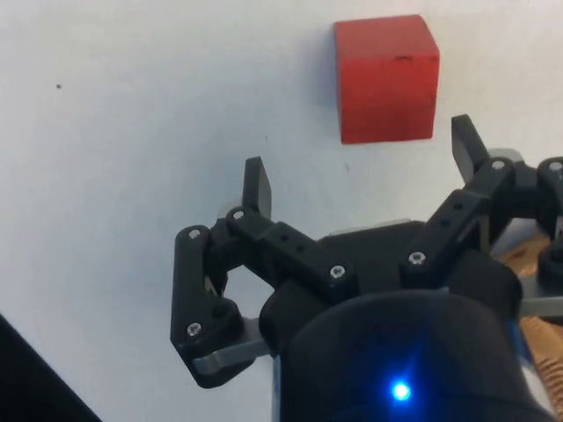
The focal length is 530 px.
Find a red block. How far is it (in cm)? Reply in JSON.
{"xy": [386, 77], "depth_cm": 25.8}
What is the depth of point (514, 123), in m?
0.337
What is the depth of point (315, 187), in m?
0.372
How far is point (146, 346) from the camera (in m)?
0.495
